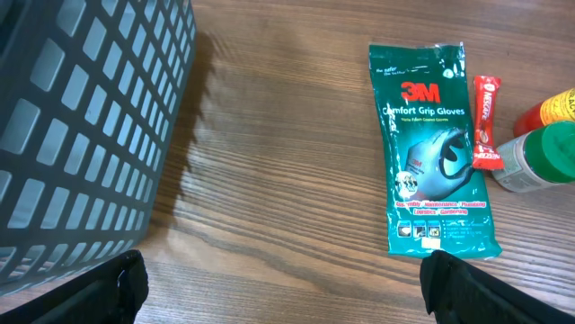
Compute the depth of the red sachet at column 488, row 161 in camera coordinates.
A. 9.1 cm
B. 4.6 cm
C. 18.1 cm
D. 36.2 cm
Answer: D. 36.2 cm
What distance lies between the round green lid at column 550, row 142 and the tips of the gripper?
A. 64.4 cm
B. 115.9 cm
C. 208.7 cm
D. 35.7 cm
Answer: D. 35.7 cm
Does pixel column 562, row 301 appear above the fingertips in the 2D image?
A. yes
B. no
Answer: B. no
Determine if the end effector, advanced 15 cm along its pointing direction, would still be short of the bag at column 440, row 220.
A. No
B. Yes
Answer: B. Yes
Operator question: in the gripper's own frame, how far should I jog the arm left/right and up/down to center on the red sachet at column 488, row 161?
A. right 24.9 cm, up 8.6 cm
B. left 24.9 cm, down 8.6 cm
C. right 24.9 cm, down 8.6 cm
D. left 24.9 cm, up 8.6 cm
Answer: C. right 24.9 cm, down 8.6 cm
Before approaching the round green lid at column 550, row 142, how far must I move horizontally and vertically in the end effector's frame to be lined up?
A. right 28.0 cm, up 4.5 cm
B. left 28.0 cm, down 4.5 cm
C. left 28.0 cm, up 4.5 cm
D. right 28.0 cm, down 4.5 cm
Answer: D. right 28.0 cm, down 4.5 cm
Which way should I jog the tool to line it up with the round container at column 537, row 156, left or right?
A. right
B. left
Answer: A. right
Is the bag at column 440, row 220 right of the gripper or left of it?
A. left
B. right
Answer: B. right
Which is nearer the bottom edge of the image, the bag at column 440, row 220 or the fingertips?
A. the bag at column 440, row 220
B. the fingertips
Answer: B. the fingertips
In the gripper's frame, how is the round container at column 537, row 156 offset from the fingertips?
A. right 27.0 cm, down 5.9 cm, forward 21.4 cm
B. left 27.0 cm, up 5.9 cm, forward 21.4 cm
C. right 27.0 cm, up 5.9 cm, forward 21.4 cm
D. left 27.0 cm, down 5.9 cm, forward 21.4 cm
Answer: A. right 27.0 cm, down 5.9 cm, forward 21.4 cm
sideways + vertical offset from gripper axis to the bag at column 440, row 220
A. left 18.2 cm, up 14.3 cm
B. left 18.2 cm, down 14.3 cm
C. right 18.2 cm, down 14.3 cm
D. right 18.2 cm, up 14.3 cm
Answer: C. right 18.2 cm, down 14.3 cm
